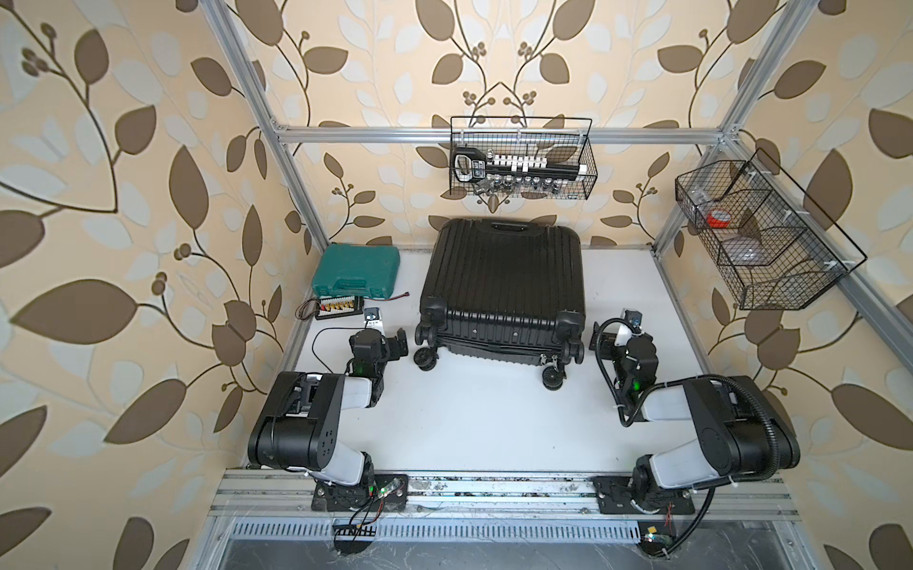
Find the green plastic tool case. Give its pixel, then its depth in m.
(340, 270), 1.134 m
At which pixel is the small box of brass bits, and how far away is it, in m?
(328, 307), 1.057 m
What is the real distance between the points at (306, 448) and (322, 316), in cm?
65.5
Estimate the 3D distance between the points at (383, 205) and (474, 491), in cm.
85.6
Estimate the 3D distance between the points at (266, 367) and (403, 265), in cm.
50.4
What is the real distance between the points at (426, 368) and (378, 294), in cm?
29.2
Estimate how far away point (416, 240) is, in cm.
125.3
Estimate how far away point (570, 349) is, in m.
0.78
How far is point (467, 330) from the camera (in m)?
0.83
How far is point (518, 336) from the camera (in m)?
0.82
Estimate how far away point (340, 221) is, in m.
1.21
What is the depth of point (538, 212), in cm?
117.1
